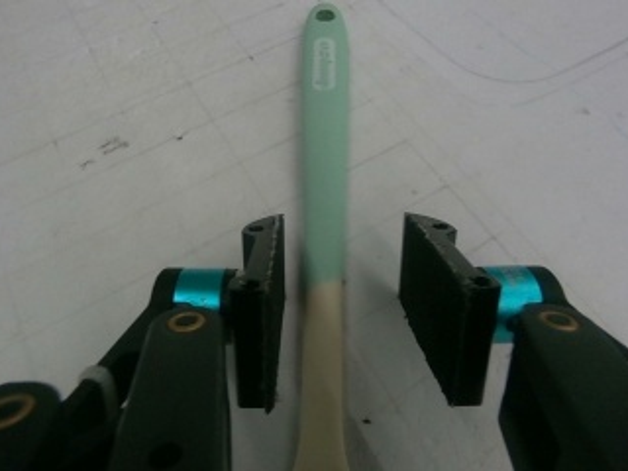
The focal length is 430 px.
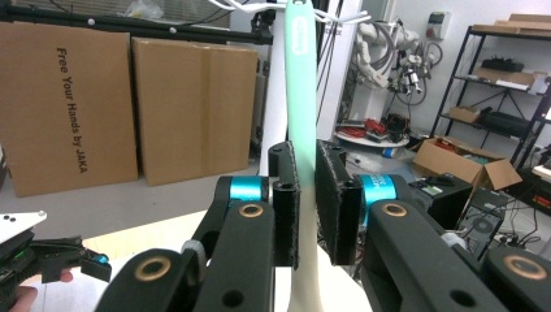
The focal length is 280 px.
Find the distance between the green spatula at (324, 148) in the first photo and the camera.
roughly 4.9 in
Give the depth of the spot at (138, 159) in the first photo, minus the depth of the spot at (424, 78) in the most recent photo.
-109.7 in
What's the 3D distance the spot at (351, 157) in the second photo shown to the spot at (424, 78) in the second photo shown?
roughly 46.8 in
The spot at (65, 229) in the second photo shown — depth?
roughly 57.9 in
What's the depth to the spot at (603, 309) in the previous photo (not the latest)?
roughly 4.2 in
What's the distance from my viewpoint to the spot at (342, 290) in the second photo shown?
roughly 19.2 in
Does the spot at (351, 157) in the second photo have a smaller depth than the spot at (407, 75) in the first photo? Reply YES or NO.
NO
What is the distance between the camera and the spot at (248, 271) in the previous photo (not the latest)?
roughly 2.9 in
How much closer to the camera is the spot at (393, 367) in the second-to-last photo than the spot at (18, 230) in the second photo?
7.9 in
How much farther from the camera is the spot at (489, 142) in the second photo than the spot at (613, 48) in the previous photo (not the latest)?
99.4 in
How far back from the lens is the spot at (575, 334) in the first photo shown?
roughly 2.5 in
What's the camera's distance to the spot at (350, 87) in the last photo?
roughly 117.2 in
